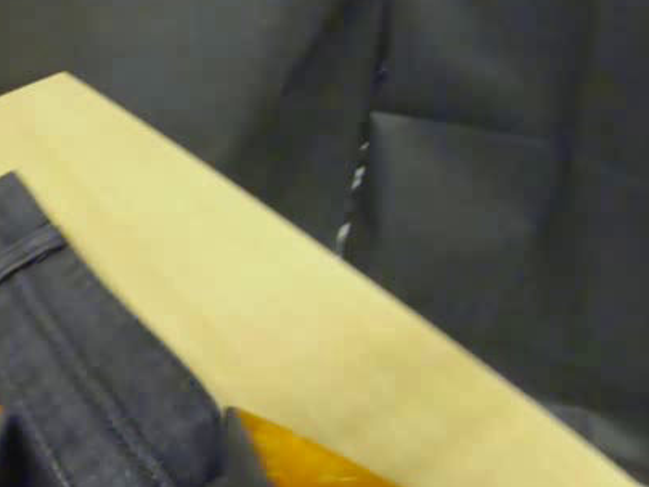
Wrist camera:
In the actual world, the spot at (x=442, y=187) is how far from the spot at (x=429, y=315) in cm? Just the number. 25
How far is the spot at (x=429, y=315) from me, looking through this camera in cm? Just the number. 83
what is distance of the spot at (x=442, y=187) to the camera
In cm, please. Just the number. 70
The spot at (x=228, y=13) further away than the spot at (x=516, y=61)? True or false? false
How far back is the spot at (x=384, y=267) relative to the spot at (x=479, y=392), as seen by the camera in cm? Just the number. 64
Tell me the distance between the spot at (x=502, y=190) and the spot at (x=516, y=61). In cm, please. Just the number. 19
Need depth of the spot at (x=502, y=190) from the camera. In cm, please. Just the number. 67
